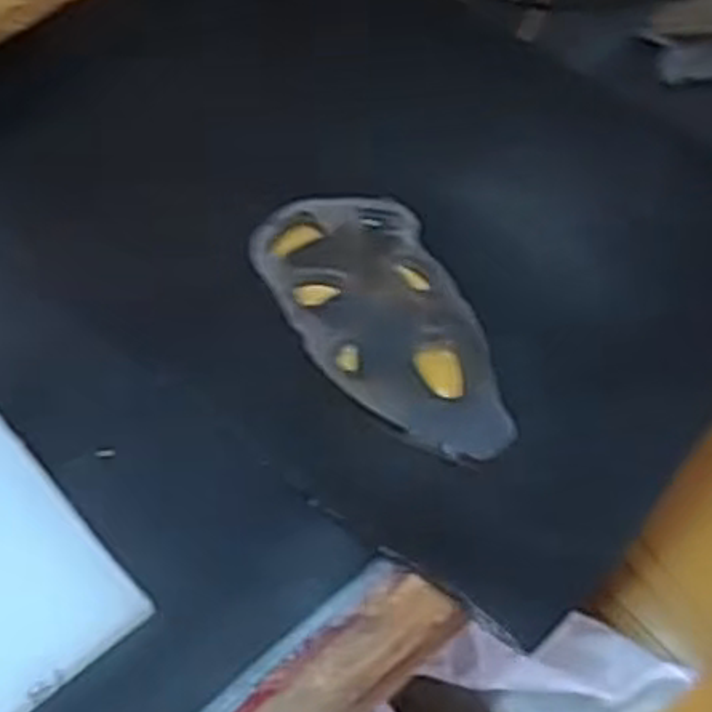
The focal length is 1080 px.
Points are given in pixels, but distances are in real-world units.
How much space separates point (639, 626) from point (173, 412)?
0.669 meters

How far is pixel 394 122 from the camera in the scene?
789 millimetres

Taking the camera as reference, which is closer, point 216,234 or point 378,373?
point 378,373

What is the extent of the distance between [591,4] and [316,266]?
1581 mm

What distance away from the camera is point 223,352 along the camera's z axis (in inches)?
30.62

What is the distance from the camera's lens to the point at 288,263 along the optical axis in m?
0.745

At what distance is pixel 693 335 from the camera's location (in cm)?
71.0

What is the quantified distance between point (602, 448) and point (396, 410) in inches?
5.48

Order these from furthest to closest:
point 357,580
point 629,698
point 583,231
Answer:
1. point 629,698
2. point 583,231
3. point 357,580

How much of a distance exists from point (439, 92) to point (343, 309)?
0.183 m

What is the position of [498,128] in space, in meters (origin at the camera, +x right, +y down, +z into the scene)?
(0.102, -0.161, 0.775)

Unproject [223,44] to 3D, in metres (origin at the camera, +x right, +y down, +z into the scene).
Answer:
(-0.097, -0.228, 0.802)

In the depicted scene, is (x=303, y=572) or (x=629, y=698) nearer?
(x=303, y=572)

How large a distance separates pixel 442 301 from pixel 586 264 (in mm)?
107

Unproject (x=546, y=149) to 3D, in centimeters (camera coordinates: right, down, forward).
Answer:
(13.5, -14.5, 76.6)

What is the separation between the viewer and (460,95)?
782 millimetres

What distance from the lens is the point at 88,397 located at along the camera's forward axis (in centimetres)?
73.9

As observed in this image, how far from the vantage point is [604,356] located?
71.9cm

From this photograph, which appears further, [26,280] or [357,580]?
[26,280]

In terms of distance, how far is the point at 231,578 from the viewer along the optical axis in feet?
2.130

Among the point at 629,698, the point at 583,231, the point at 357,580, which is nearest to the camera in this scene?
the point at 357,580

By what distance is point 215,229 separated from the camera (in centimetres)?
80.0

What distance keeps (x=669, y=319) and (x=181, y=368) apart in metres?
0.338
